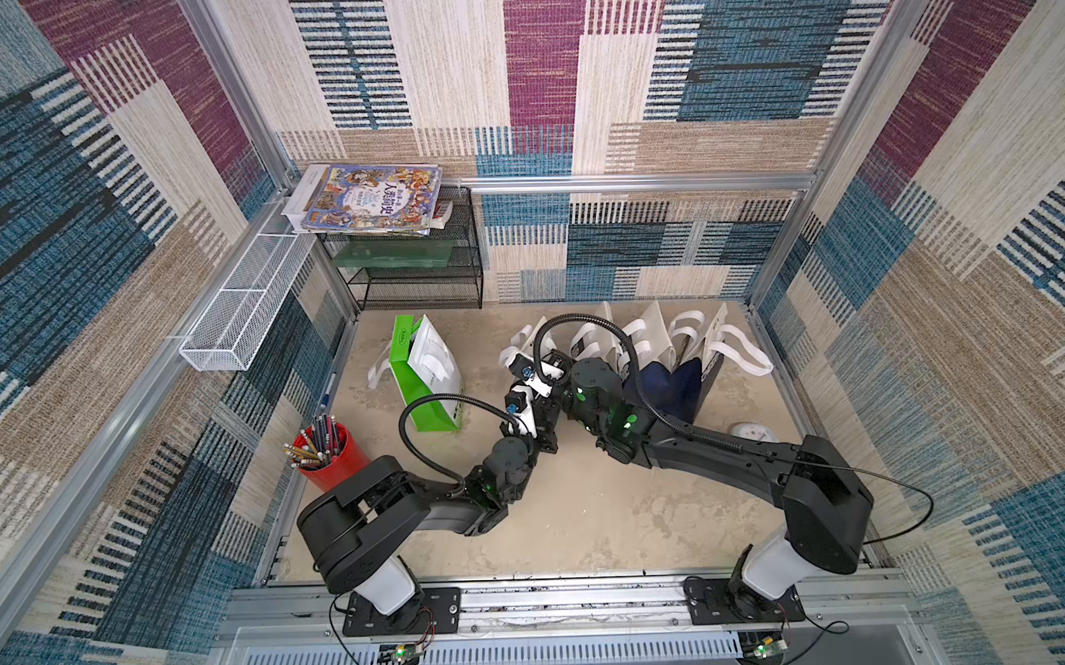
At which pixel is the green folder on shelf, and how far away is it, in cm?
(376, 253), 100.0 cm
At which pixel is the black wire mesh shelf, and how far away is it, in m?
(443, 267), 0.963 m
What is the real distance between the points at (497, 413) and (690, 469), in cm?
29.4
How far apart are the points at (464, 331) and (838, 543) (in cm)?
94.8
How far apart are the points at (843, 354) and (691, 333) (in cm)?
38.3
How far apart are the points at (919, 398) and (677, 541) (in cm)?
49.8
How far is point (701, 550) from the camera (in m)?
0.816
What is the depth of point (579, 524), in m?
0.849
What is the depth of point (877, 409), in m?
0.833
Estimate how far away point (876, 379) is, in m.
0.833
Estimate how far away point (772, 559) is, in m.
0.567
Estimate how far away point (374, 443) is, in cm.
96.6
